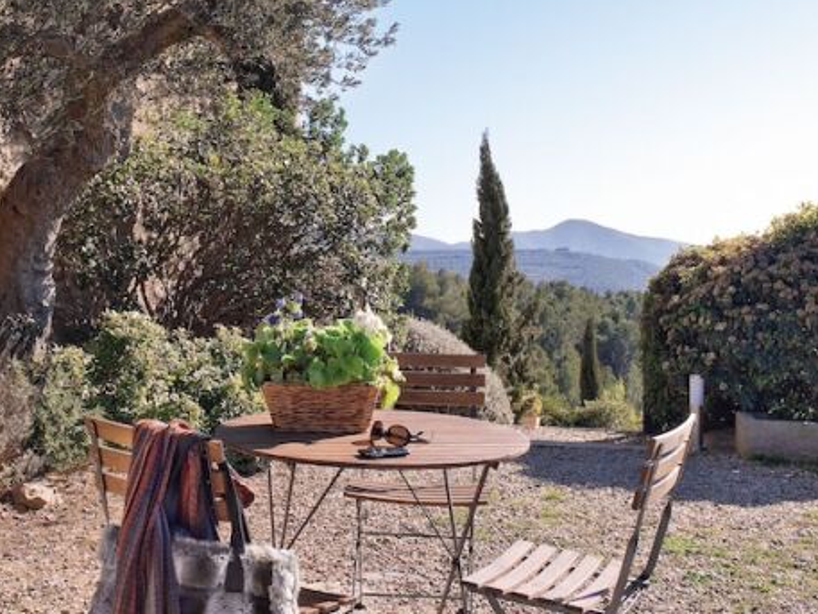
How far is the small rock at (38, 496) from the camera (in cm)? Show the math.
Endpoints: (12, 497), (58, 496)
Real span ~ 24.9 cm
Span in the image = sqrt((58 - 12)**2 + (497 - 496)**2) = 46 px
Focal length ~ 960 px
Distance from the camera = focal length * real span / span in the image = 960 * 24.9 / 46 = 519.7 cm
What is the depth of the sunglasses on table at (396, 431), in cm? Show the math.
Endpoints: (370, 429), (430, 441)
Real span ~ 20.3 cm
Span in the image = sqrt((430 - 370)**2 + (441 - 429)**2) = 61 px
Distance from the camera = focal length * real span / span in the image = 960 * 20.3 / 61 = 319.5 cm
